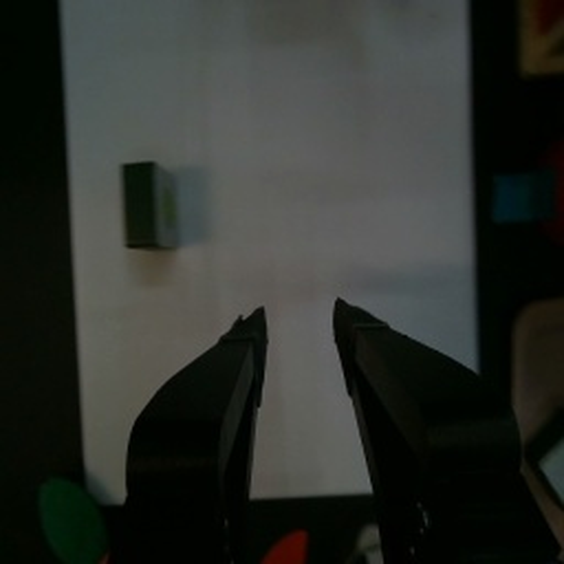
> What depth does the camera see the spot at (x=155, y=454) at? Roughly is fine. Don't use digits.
seventy millimetres
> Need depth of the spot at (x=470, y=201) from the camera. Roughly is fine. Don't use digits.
two hundred twenty-four millimetres
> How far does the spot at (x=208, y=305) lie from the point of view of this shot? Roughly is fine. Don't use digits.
two hundred thirty-nine millimetres
